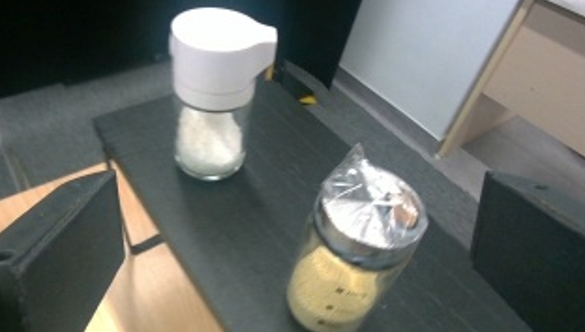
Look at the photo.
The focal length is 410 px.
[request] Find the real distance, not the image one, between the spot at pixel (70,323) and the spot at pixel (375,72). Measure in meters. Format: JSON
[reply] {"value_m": 2.02}
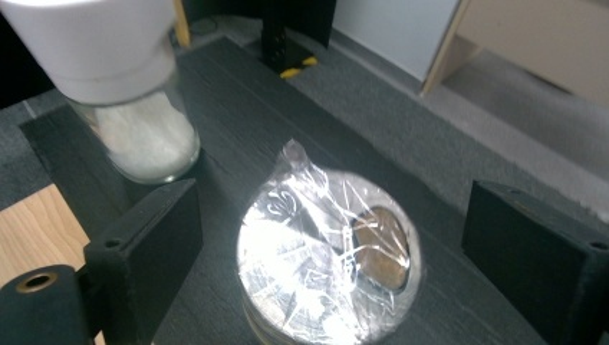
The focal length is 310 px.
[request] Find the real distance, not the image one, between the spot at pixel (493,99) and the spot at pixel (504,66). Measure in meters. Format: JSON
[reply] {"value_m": 0.35}
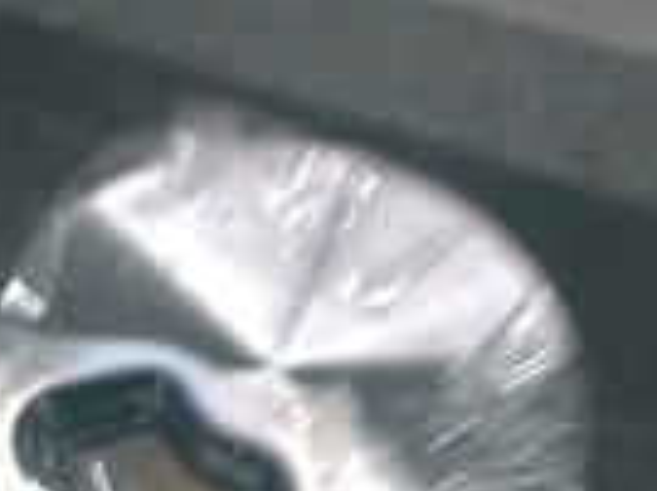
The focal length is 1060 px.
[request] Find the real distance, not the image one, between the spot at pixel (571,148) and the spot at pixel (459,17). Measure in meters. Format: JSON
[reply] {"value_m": 0.30}
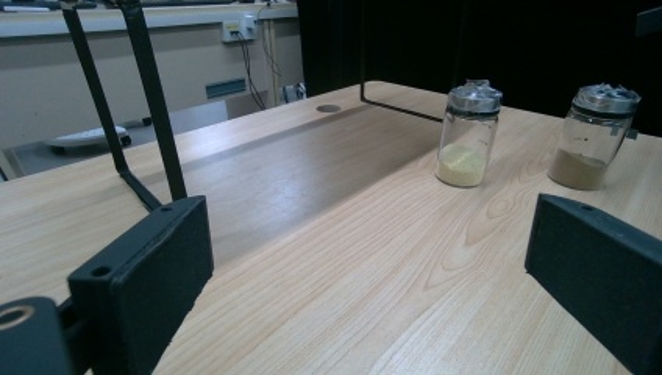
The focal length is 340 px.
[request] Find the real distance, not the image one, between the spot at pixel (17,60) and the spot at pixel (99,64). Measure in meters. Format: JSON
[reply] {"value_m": 0.23}
